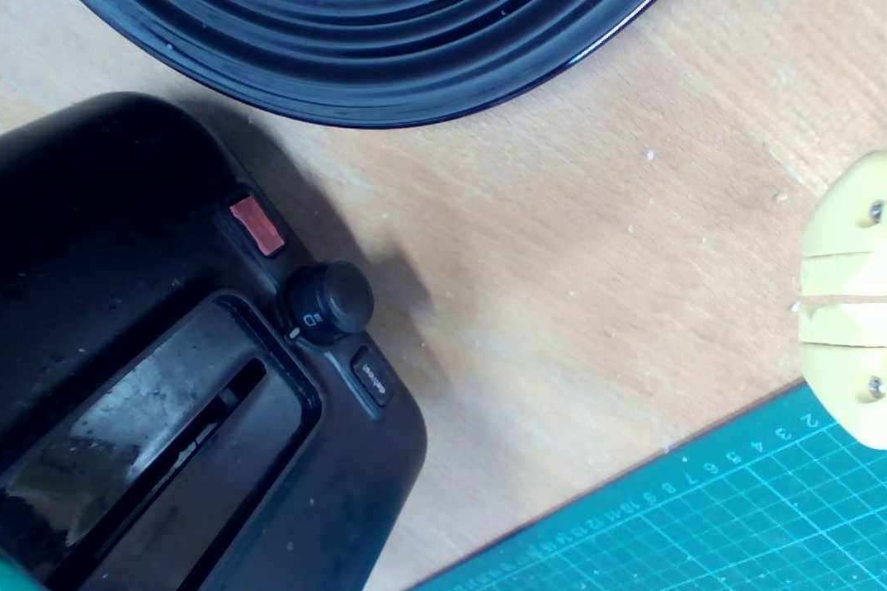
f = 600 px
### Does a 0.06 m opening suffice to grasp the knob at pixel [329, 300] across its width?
yes

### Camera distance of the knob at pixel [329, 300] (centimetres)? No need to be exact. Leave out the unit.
26

